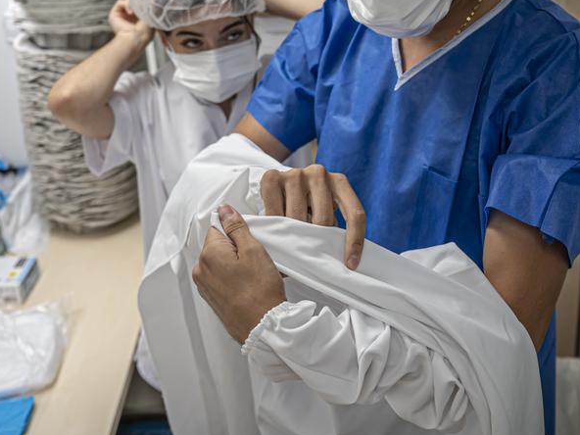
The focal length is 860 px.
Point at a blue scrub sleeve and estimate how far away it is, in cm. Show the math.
Pixel: (565, 145)
Edges: (554, 239), (579, 32)
Span in the image = sqrt((579 - 554)^2 + (239 - 32)^2) = 209 px
True span ≈ 21.7 cm
Distance = focal length * true span / span in the image = 860 * 21.7 / 209 = 89.3 cm
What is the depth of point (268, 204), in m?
0.931
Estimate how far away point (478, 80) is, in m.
0.975
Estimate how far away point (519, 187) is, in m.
0.876
